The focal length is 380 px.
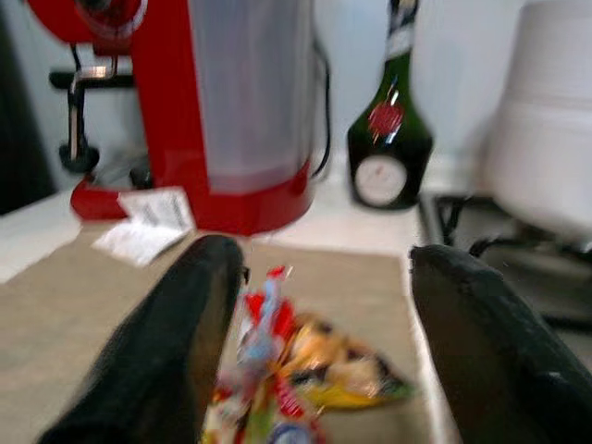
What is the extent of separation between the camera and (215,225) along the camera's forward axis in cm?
37.0

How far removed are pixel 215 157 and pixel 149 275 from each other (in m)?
0.118

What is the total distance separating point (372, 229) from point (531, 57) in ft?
0.668

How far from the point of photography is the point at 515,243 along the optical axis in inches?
12.11

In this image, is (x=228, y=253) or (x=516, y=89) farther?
(x=516, y=89)

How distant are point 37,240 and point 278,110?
0.272 metres

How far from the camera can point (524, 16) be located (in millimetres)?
292

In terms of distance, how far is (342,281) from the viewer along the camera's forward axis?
305mm

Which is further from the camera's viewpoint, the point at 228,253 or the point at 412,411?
the point at 412,411

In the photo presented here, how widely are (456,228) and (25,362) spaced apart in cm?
35.8

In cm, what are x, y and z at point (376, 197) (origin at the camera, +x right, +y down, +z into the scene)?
(9.0, -2.1, 42.1)

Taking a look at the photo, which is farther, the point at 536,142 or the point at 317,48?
the point at 317,48

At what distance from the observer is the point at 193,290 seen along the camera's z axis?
2.73 inches

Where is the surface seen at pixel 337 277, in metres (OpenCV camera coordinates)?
(0.034, 0.050, 0.313)

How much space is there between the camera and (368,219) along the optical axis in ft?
1.395

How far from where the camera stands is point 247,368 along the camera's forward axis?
167mm

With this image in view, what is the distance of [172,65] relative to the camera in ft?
1.039

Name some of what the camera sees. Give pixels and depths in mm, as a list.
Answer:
- packet (296, 379): 164 mm
